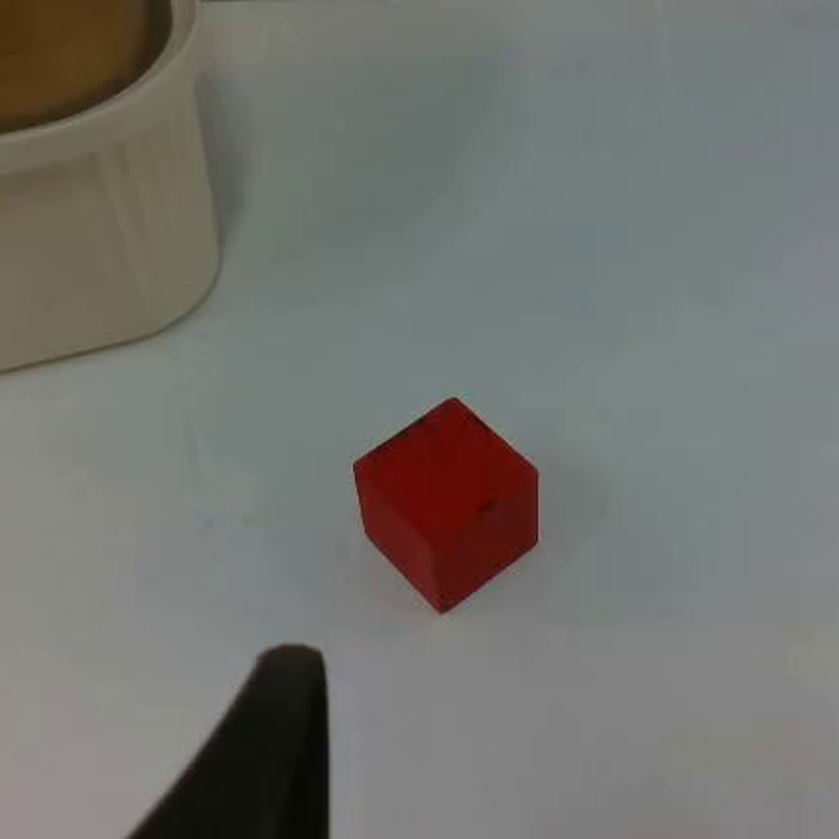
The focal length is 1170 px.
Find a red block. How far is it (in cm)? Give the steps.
Location: (444, 502)
Edges: (399, 433), (503, 569)
Apparent size = sqrt((503 - 399)^2 + (569 - 433)^2) = 171 px
Real size: about 6.5 cm
Depth = focal length * real size / apparent size = 1170 * 6.5 / 171 = 44.5 cm
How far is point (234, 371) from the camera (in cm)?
52.5
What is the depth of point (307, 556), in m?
0.46
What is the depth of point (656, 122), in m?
0.61
